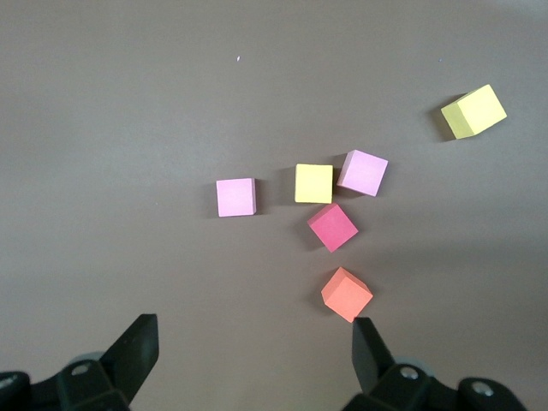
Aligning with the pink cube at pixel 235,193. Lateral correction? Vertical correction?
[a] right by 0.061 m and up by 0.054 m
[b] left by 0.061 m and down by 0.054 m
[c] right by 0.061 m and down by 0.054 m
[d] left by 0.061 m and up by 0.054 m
d
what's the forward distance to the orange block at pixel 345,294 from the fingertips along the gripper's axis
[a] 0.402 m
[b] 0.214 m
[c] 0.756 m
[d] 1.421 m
a
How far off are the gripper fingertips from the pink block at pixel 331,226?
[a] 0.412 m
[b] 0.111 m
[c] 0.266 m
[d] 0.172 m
a
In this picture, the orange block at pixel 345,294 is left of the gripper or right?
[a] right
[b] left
a
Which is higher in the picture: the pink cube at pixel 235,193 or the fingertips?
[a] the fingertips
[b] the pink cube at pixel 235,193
b
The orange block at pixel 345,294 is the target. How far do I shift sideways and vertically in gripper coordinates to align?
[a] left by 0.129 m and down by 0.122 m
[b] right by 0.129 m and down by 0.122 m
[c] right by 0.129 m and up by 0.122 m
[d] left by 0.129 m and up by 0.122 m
b
